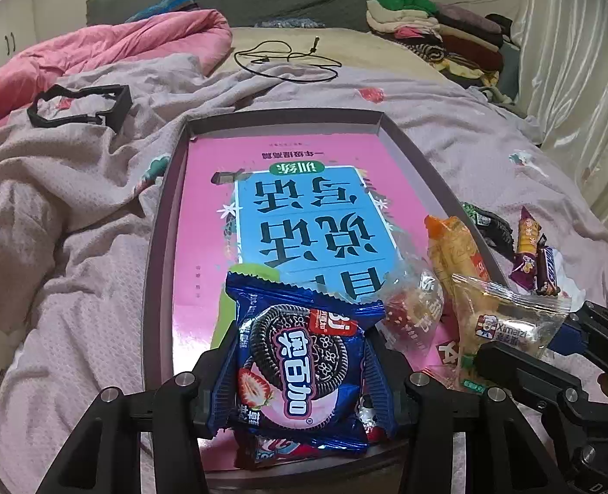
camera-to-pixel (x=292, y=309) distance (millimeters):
107
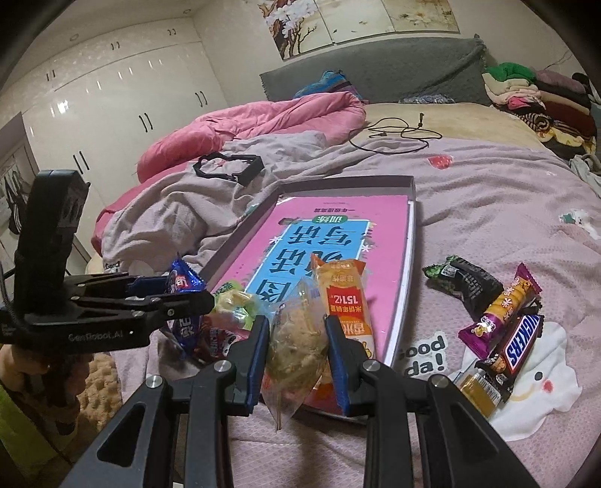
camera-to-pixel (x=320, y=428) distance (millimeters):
123
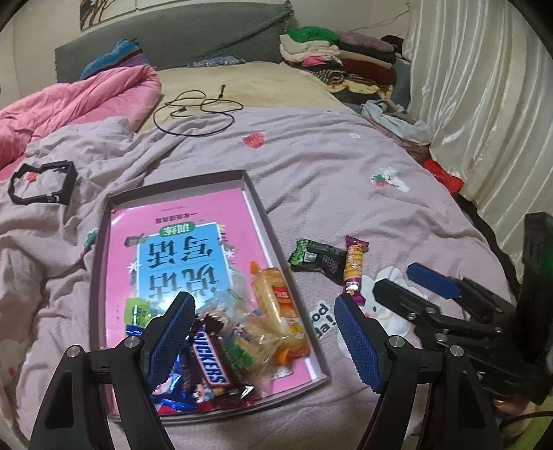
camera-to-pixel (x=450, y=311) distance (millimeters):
237
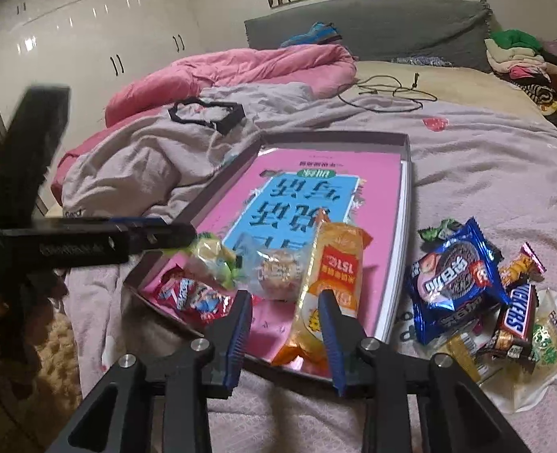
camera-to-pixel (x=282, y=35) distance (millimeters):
1750
